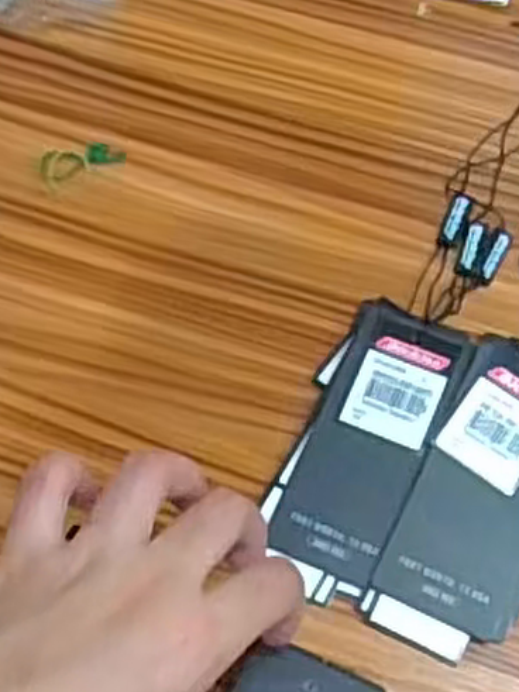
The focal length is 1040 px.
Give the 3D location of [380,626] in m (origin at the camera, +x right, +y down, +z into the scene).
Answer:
(0.045, 0.104, 0.382)

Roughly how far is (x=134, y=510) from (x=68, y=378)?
15.9 cm

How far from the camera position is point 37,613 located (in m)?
0.279

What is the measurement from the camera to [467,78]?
0.501m

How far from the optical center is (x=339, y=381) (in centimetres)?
42.2

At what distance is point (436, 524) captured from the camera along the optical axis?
39.2 cm

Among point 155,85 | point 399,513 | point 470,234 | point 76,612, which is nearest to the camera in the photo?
point 76,612

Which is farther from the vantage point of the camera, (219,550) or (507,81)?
(507,81)

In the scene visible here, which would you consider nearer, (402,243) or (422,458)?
(422,458)

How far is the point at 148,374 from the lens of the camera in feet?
1.495

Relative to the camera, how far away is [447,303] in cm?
44.3

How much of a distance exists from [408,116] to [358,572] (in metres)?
0.224

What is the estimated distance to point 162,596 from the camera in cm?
28.9

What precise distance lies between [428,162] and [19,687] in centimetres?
30.9

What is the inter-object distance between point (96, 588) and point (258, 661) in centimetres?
8.9

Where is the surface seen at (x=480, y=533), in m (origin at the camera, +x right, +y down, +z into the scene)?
(0.084, 0.071, 0.389)

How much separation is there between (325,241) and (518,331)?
9.6cm

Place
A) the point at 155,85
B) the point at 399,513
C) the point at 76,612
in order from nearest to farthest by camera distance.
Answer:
the point at 76,612, the point at 399,513, the point at 155,85

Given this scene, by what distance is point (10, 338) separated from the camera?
0.463 meters

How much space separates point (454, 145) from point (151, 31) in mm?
165

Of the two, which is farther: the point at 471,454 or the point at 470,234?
the point at 470,234

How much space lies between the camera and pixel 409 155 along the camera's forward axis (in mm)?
485

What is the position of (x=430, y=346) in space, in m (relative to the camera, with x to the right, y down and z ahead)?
(0.070, 0.000, 0.422)
